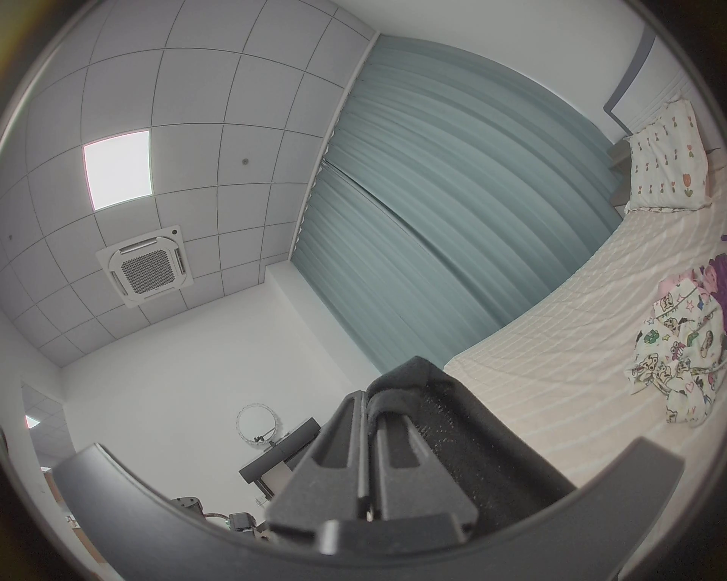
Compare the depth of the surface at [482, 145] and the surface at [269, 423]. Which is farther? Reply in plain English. Of the surface at [482, 145] and the surface at [269, 423], the more distant from the viewpoint is the surface at [269, 423].
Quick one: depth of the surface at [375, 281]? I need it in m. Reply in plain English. Judging by eye, the surface at [375, 281] is 2.19 metres from the camera.
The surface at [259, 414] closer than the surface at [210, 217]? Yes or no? no
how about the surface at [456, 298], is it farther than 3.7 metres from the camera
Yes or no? no
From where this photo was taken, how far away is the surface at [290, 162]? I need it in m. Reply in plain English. The surface at [290, 162] has a depth from the camera of 1.90 metres.
